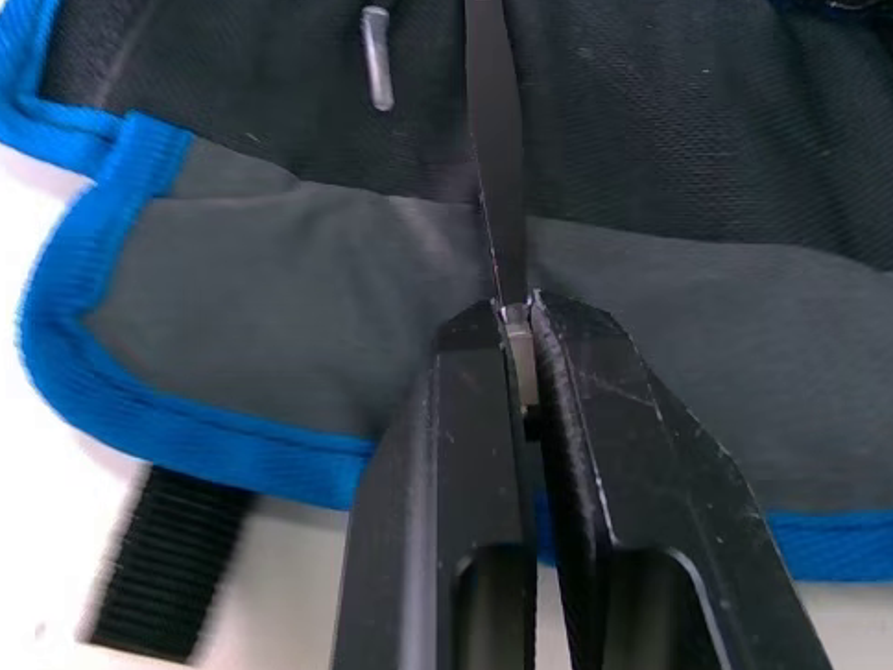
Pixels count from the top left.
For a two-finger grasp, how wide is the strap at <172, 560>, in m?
0.014 metres
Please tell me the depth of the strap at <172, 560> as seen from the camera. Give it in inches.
3.6 inches
